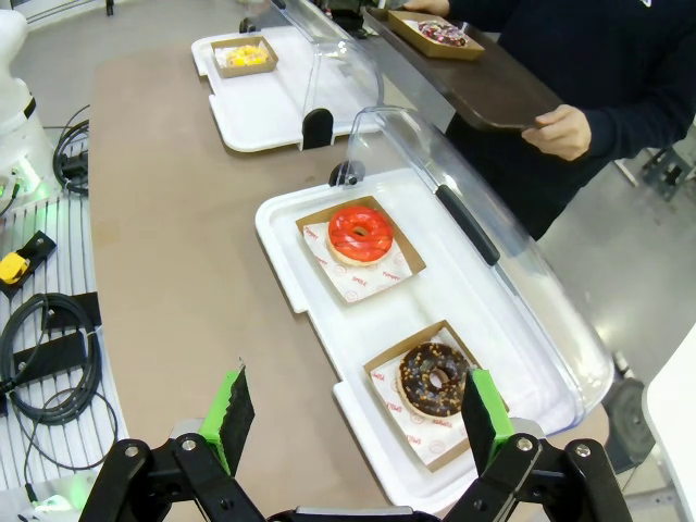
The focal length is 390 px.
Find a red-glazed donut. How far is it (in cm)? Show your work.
Location: (361, 236)
Endpoints: (328, 235), (393, 235)
Span in pixels = 393 - 328 = 65 px
Actual span ≈ 8.7 cm
Depth = focal length · actual span / span in pixels = 390 · 8.7 / 65 = 52.2 cm
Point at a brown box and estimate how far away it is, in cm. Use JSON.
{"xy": [433, 49], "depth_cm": 55.7}
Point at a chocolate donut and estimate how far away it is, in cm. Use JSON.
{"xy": [431, 359], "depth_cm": 44.8}
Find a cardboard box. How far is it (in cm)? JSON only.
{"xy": [414, 261], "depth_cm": 53.4}
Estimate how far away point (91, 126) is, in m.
0.62
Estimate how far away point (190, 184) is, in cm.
57.7
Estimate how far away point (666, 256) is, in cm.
215.8
